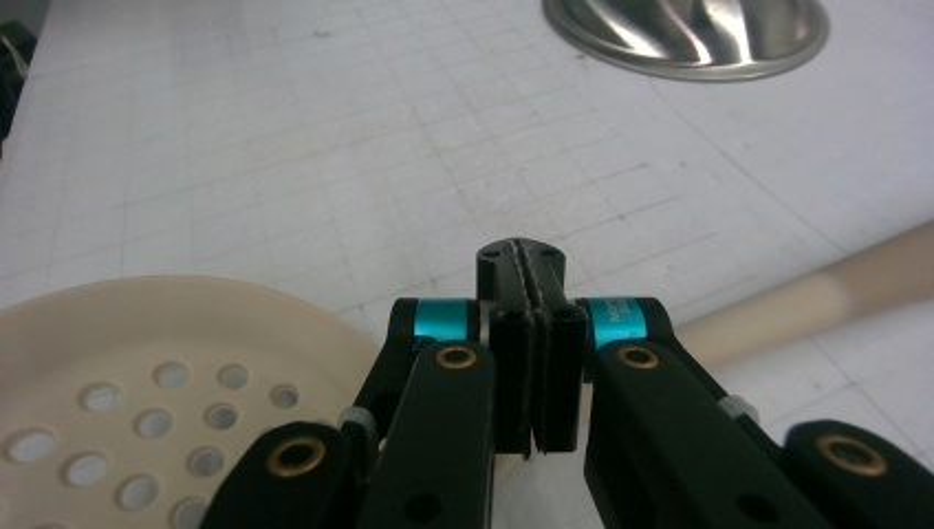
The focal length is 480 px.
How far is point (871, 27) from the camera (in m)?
0.248
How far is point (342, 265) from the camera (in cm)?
15.9
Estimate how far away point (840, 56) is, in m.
0.232
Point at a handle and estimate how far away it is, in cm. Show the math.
Pixel: (816, 292)
Endpoints: (804, 275), (827, 330)
Apparent span = √((827 - 804)² + (330 - 275)²) = 60 px
Actual span ≈ 1.8 cm
Depth = focal length · actual span / apparent span = 480 · 1.8 / 60 = 14.4 cm
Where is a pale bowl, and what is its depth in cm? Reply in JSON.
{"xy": [133, 386], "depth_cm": 13.5}
